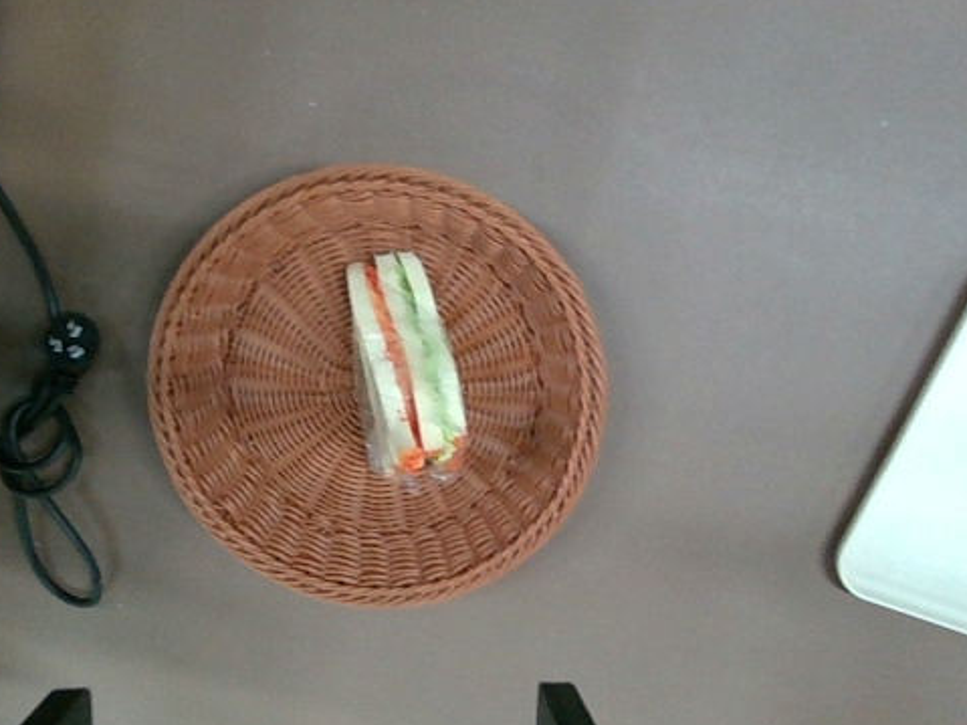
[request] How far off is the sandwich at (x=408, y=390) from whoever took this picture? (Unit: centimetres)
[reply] Approx. 45.5 cm
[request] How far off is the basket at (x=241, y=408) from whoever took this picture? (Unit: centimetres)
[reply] Approx. 55.2 cm
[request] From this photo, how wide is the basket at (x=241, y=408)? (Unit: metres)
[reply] Approx. 0.295 m
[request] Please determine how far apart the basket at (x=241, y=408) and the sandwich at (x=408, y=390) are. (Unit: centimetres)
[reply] Approx. 15.5 cm
